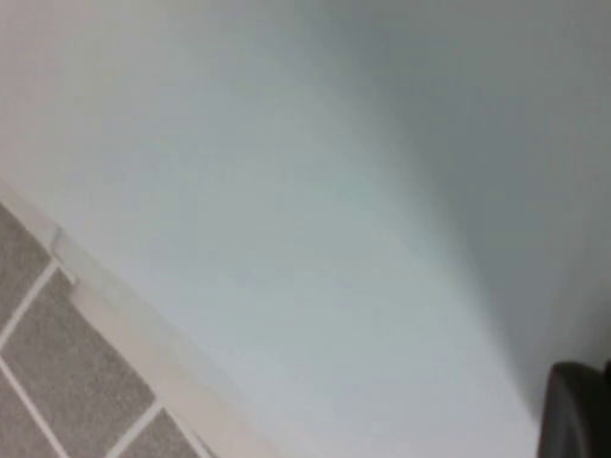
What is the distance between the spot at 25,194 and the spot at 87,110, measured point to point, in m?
0.029

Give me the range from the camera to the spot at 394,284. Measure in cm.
13.4

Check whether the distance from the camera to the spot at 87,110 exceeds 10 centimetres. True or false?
True.

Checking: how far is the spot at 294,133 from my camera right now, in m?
0.140

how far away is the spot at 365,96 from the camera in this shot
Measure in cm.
13.3

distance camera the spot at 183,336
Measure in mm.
159

